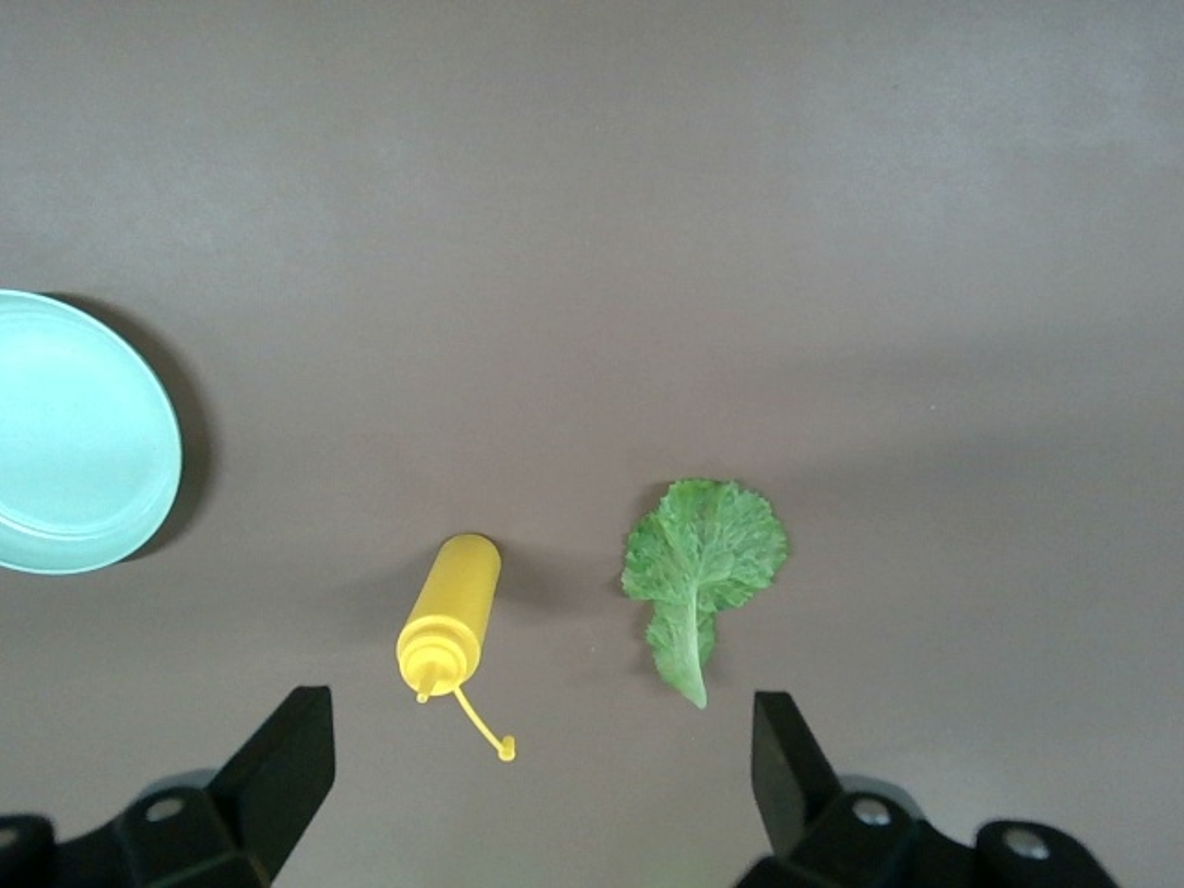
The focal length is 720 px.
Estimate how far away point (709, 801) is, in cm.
60.3
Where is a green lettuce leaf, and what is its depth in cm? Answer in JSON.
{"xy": [713, 544], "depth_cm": 52.3}
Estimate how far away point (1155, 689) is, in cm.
58.7
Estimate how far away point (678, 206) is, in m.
0.478
